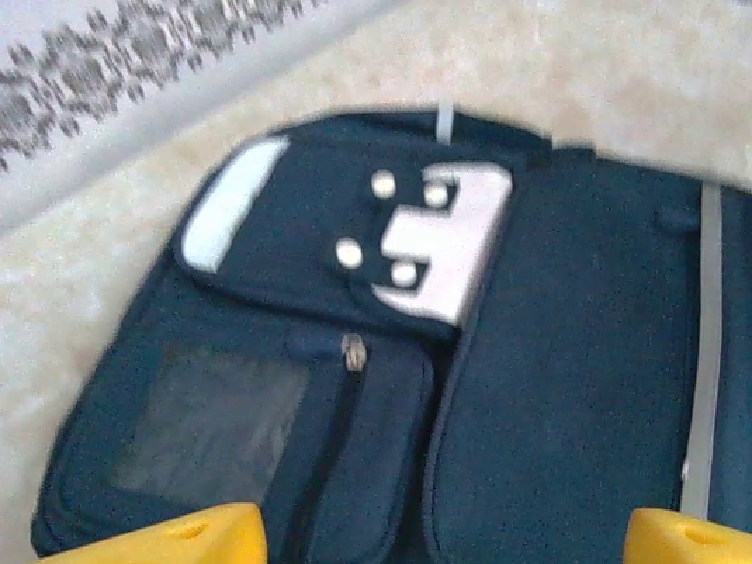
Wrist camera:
**Question:** Would a hand coming straight in from the right edge of the frame pass the zip at 354,350's horizontal position before reaching the grey reflective strip at 697,463's?
**Answer:** no

**Question:** If someone looks at this photo as it is, which side, left or right, should they search for the grey reflective strip at 697,463?
**Answer:** right

**Question:** Plotting raw top-origin pixel (x, y) centers on a standard y-up chart, which point sits nearer the chart's top, the zip at 354,350 or the grey reflective strip at 697,463?
**Answer:** the grey reflective strip

